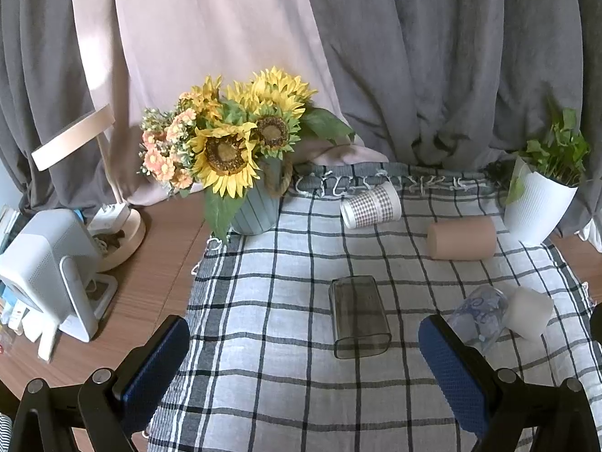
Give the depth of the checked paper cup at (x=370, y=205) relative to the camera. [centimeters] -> Somewhere near 45.9 cm.
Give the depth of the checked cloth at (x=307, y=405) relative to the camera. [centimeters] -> Somewhere near 28.2 cm.
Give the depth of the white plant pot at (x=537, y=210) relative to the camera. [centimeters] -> Somewhere near 36.9 cm.
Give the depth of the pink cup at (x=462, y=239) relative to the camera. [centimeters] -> Somewhere near 38.5 cm.
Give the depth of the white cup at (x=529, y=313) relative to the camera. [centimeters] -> Somewhere near 27.1 cm.
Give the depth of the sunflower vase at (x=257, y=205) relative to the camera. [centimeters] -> Somewhere near 45.5 cm.
